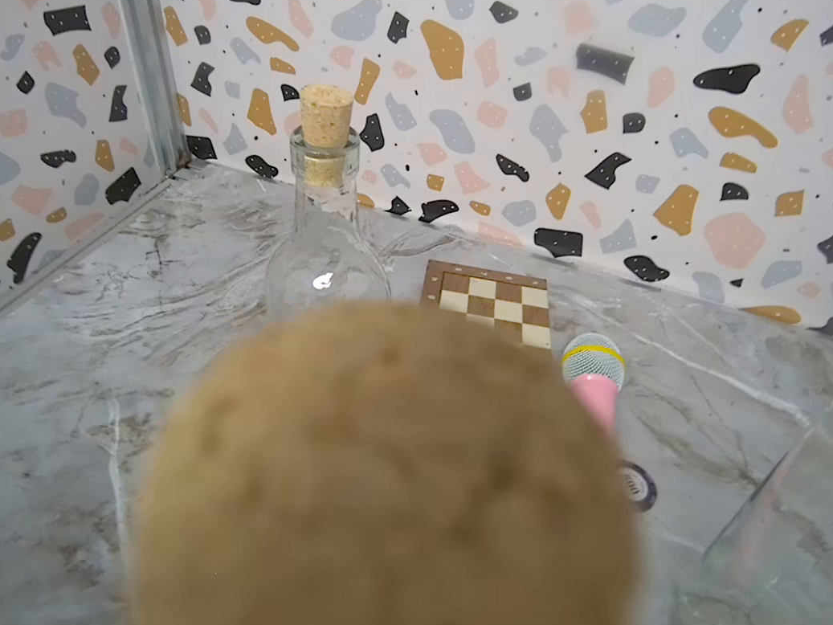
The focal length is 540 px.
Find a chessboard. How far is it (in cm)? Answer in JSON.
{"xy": [499, 299], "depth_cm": 50.5}
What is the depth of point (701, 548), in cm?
37.8
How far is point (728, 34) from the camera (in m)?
0.47
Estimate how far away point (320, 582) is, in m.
0.05
